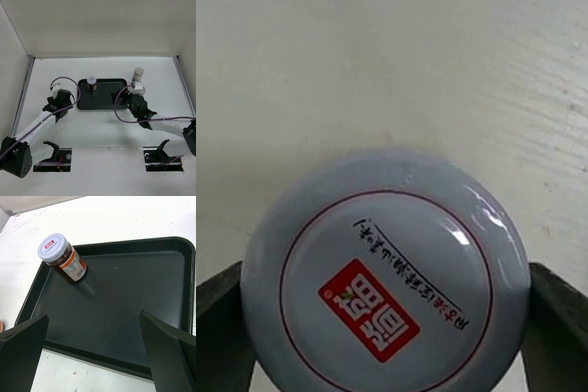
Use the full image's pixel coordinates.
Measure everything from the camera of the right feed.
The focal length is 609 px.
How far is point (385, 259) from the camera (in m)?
0.122
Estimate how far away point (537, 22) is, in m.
0.220
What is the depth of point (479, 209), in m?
0.124
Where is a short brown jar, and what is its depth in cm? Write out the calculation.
Location: (385, 296)
Endpoints: (257, 350), (516, 235)
Size in pixels = sqrt((516 - 257)^2 + (350 - 235)^2) = 283 px
True size ≈ 5.9 cm
Depth = focal length * true size / size in pixels = 609 * 5.9 / 283 = 12.7 cm
